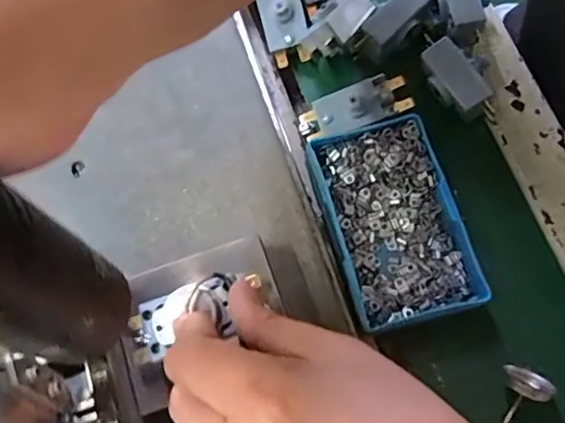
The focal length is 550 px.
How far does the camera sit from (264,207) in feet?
1.030

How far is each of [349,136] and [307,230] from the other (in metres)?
0.066

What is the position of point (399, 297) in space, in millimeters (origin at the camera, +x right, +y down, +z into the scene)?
(64, 47, 310)

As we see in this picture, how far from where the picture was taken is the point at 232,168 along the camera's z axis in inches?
12.63

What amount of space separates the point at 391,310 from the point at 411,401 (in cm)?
11.5

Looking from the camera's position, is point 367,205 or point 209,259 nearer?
point 209,259

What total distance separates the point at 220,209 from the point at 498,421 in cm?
18.4

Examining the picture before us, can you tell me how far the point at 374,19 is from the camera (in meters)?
0.345

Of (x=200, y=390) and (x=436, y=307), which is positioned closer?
(x=200, y=390)

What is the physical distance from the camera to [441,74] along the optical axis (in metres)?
0.332

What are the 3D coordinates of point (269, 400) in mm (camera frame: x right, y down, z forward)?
(-4, 59, 175)

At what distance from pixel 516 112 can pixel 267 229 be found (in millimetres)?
174

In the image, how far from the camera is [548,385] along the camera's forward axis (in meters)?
0.291

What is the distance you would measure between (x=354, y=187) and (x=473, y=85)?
0.091 metres

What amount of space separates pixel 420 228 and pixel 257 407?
0.602 feet

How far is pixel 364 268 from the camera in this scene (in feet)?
1.049

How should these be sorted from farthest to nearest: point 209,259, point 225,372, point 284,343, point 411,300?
point 411,300, point 209,259, point 284,343, point 225,372

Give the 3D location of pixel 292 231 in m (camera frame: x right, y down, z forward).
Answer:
(0.005, 0.011, 0.307)

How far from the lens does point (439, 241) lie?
325 millimetres

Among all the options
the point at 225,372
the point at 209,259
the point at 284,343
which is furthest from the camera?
the point at 209,259

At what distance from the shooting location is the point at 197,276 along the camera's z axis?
0.906ft

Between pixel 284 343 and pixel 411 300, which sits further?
pixel 411 300

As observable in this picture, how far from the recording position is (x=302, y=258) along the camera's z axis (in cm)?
30.1
